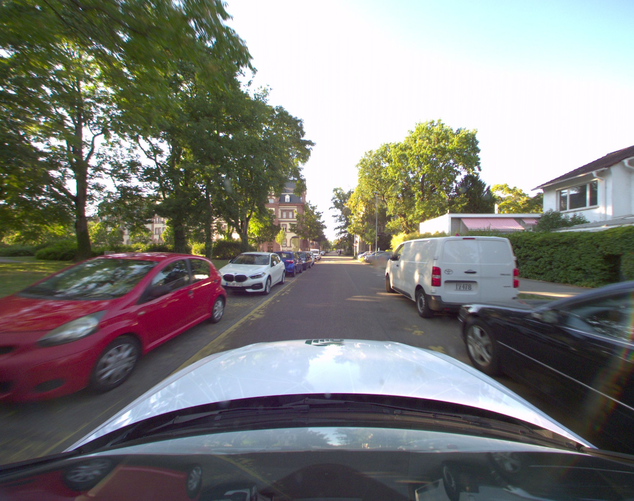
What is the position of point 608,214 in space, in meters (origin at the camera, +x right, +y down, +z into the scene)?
(15.46, -1.84, 12.78)

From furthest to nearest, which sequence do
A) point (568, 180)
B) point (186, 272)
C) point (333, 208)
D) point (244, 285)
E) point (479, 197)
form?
point (333, 208), point (479, 197), point (568, 180), point (244, 285), point (186, 272)

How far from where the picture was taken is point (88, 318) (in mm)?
2491

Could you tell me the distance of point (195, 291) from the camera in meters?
4.14

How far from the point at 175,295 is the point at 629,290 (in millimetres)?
4819

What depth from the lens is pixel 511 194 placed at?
55373mm

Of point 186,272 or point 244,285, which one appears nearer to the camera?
point 186,272

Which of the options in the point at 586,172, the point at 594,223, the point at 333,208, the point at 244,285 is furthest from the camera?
the point at 333,208

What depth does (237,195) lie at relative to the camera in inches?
546

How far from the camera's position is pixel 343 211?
65987 millimetres

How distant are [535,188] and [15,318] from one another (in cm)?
2354

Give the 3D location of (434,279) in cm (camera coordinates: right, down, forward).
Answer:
(243, 64, 510)

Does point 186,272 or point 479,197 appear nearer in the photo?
point 186,272

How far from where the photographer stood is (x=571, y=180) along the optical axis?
14.6 meters

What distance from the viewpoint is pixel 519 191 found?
51.2 metres

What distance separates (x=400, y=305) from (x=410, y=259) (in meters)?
1.34

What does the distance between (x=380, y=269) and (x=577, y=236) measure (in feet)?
39.0

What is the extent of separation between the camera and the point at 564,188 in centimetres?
1532

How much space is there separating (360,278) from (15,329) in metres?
12.1

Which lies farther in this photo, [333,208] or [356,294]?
[333,208]

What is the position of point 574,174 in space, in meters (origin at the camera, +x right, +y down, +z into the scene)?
(15.37, -4.48, 14.38)

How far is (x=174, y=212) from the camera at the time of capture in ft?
48.1

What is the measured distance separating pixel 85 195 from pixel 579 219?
35473mm
